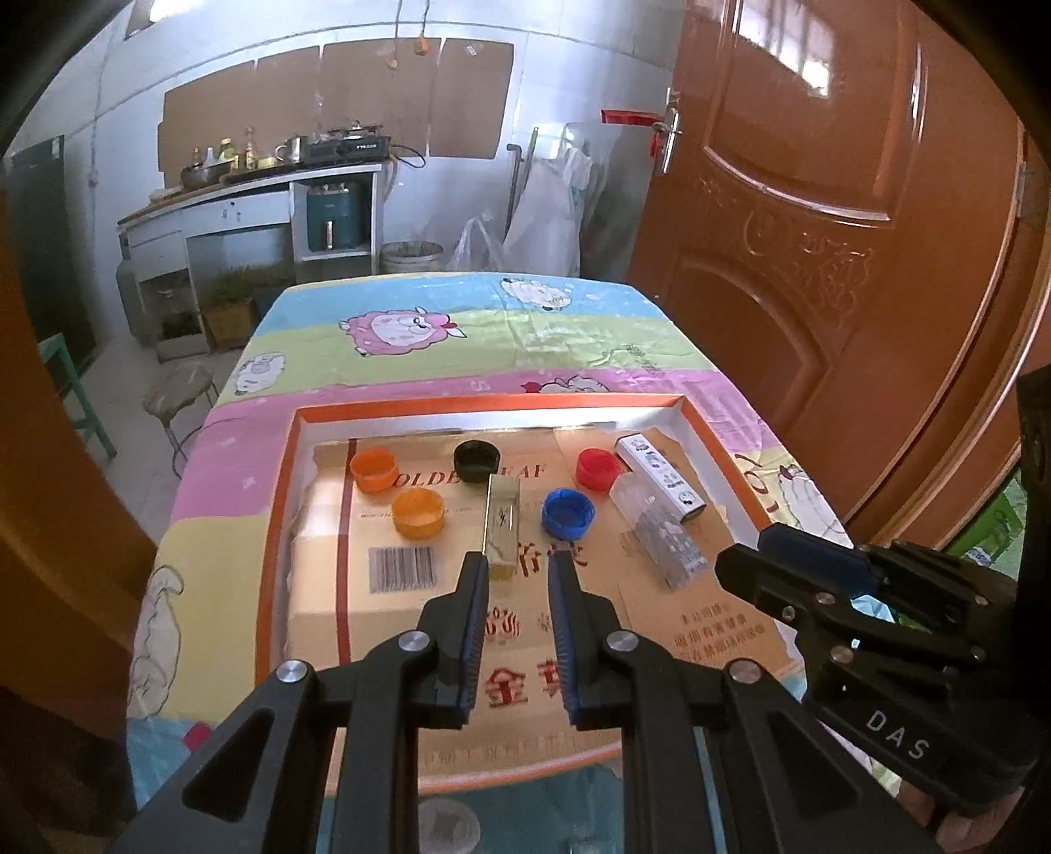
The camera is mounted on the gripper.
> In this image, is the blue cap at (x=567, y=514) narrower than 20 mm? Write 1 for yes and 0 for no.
0
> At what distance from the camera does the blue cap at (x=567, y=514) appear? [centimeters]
around 23.7 cm
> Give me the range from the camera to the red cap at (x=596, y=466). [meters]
around 0.266 m
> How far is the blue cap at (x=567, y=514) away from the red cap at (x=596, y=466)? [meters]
around 0.046 m
